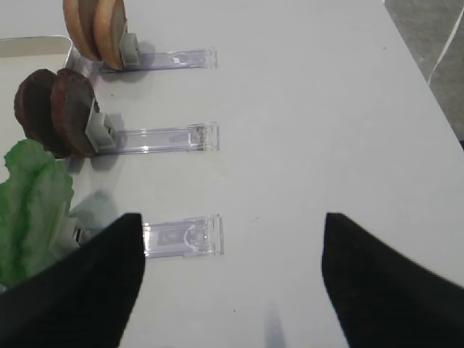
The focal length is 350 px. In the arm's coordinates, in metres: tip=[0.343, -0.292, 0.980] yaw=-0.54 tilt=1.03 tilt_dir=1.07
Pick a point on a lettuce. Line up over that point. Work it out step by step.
Lettuce: at (30, 196)
Spot straight below the gripper: (245, 344)
Gap right in the picture: about -0.136 m
Gap up in the picture: about 0.069 m
Picture right, in the arm's axes = (cos(yaw), sin(yaw)) = (cos(-0.54), sin(-0.54)) = (0.858, -0.514)
Picture up, in the arm's axes = (-sin(yaw), cos(yaw)) = (0.514, 0.858)
Move = gap right * picture right + gap up * picture up = -0.136 * (0.858, -0.514) + 0.069 * (0.514, 0.858) = (-0.081, 0.129) m
New position = tip + move = (0.343, -0.292) + (-0.081, 0.129) = (0.262, -0.163) m
Distance to move = sqrt((-0.081)^2 + 0.129^2) = 0.152 m
Lined up before moving (within 0.02 m)? 0.152 >= 0.02, so no
